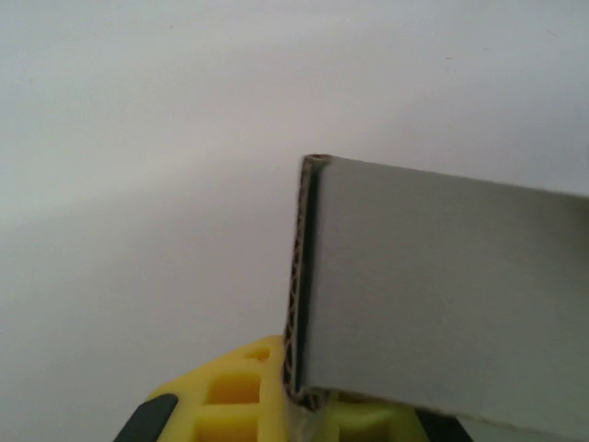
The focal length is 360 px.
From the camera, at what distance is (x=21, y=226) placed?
0.537 feet

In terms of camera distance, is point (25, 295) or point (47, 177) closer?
point (25, 295)

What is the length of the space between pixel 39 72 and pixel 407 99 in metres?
0.26

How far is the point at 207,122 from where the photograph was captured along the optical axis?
22.8 cm

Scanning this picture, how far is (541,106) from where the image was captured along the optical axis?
29.1 cm

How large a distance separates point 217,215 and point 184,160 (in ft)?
0.15

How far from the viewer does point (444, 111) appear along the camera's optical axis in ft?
0.88

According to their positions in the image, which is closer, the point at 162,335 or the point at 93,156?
the point at 162,335

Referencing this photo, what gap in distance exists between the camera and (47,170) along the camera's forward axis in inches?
7.36

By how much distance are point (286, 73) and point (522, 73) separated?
8.72 inches

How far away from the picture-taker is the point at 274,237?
0.581 ft

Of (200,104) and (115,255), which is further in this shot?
(200,104)

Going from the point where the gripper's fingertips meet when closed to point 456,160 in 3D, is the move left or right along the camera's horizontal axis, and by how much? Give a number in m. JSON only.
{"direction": "right", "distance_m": 0.105}

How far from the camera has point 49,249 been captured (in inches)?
6.23

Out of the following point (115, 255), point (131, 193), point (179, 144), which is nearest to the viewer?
point (115, 255)

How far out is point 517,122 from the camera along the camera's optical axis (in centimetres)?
27.2

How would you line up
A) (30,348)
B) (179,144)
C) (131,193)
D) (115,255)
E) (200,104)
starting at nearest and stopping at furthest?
(30,348) < (115,255) < (131,193) < (179,144) < (200,104)

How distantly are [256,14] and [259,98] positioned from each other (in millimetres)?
142

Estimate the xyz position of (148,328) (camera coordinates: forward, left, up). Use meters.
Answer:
(0.142, 0.056, -0.042)

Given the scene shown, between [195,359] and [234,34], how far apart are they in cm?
27.3

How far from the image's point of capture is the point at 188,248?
0.548 ft

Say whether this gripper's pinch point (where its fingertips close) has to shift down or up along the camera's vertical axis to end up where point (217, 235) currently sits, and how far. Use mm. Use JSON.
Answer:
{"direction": "up", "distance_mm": 28}

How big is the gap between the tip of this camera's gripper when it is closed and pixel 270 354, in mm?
15

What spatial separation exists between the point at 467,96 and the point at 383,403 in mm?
292

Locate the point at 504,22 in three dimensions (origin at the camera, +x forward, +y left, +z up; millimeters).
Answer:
(402, -240, 223)

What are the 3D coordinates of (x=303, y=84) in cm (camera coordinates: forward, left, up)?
(26.9, -0.9, 10.2)

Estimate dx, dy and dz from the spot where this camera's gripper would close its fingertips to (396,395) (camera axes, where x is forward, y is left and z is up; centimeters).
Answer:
(-3.7, -1.4, 0.8)
